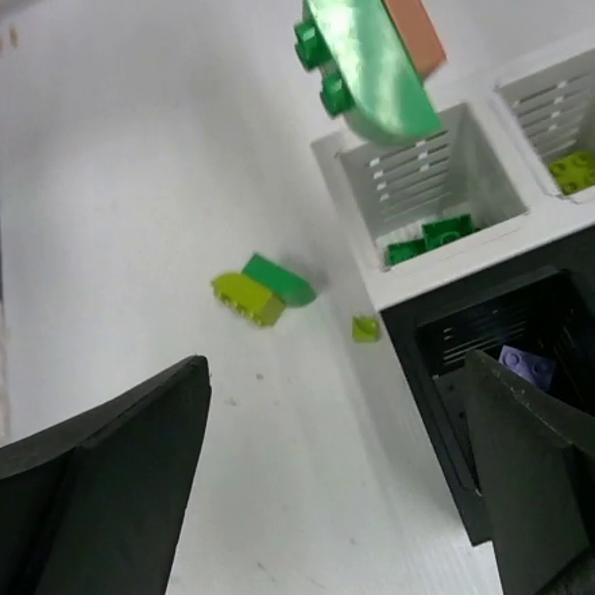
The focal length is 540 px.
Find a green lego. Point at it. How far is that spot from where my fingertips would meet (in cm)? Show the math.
Where the fingertips would meet: pixel (336, 365), depth ≈ 14.9 cm
Green lego: pixel (293, 292), depth ≈ 37.6 cm
Ahead = object depth − fingertip depth = 37.6 − 14.9 = 22.7 cm
Right of the fingertips ≈ -3.8 cm
Down from the fingertips ≈ -2.2 cm
Straight-line distance = √(ahead² + right² + down²) = √(22.7² + (-3.8)² + (-2.2)²) = 23.1 cm
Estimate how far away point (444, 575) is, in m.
0.319
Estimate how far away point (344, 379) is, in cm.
37.4
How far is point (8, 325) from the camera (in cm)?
45.0
